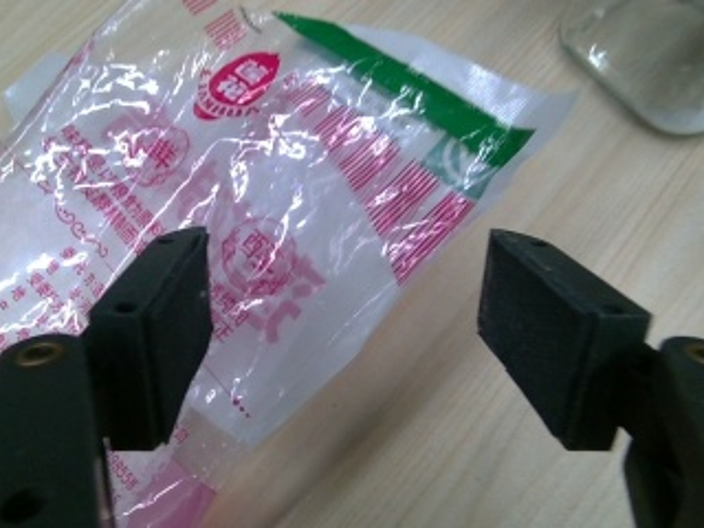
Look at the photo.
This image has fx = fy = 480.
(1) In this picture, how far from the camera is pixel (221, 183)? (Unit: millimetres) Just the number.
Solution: 127
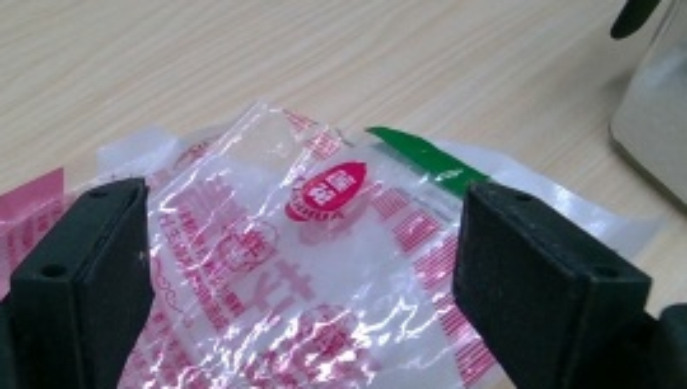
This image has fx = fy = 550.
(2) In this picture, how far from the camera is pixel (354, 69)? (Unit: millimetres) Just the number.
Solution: 279
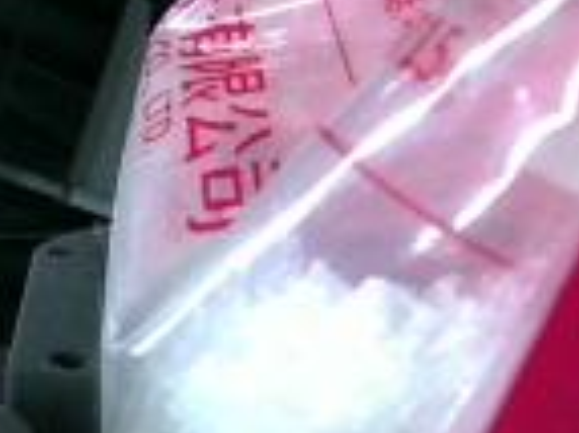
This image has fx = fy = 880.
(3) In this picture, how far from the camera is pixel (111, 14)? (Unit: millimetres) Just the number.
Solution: 1915
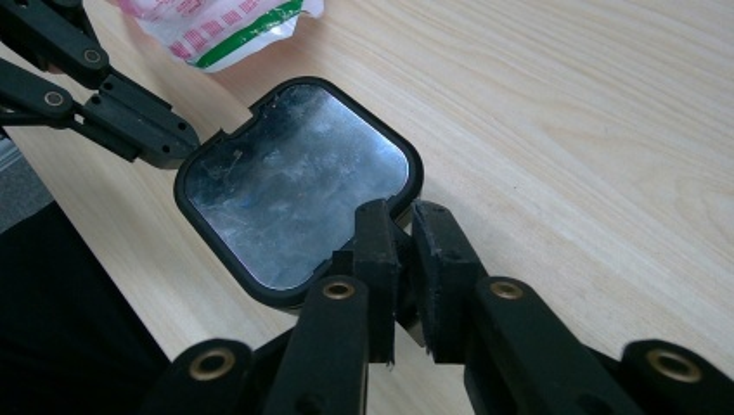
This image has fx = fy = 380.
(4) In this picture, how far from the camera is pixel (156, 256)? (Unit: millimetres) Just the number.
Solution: 222
